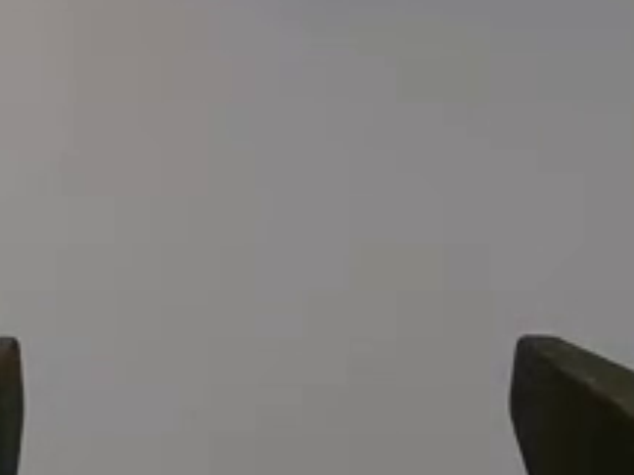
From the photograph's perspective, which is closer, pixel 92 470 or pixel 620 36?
pixel 92 470

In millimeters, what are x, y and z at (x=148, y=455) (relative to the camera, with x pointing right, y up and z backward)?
(-40, -51, -220)

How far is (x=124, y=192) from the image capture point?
246 mm

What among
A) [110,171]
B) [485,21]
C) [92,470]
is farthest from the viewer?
[485,21]

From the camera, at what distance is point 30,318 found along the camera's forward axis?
0.231 m

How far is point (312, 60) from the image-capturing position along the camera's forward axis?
0.266 meters

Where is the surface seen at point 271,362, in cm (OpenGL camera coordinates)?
(-1.2, -3.0, -23.1)

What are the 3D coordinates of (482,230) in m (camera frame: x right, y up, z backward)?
(0.040, 0.002, -0.248)

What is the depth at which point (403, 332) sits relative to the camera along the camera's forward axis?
0.774ft

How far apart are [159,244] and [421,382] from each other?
0.073 metres

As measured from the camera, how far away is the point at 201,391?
0.227 m

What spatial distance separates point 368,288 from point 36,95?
106 mm

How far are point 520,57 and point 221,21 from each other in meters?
0.083

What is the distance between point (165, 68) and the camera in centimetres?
26.3

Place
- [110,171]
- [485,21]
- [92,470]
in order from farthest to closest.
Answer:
[485,21], [110,171], [92,470]

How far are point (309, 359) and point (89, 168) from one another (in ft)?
0.254

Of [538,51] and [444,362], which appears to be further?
[538,51]

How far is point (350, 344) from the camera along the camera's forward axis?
0.766 ft

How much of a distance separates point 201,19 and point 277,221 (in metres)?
0.067

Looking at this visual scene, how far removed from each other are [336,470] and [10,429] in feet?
0.432

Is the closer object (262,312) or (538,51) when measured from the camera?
(262,312)

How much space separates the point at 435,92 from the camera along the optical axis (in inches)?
10.39

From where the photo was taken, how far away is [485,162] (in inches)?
10.08
